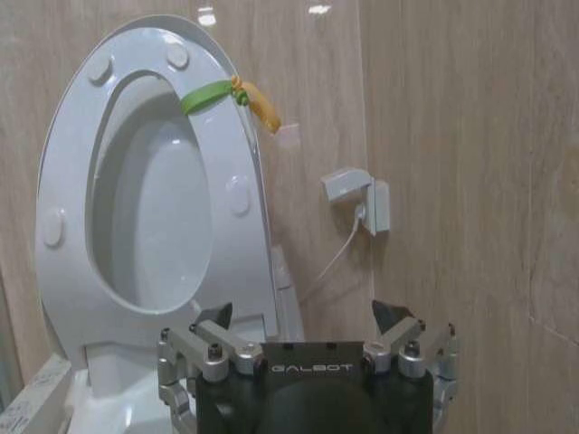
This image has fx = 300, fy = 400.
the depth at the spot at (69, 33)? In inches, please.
roughly 30.5in

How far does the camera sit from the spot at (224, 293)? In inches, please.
roughly 18.5in

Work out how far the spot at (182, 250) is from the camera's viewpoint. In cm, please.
roughly 54.1cm

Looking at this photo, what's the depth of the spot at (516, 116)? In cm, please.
roughly 37.3cm

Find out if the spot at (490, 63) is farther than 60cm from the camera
no

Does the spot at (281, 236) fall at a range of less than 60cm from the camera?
no

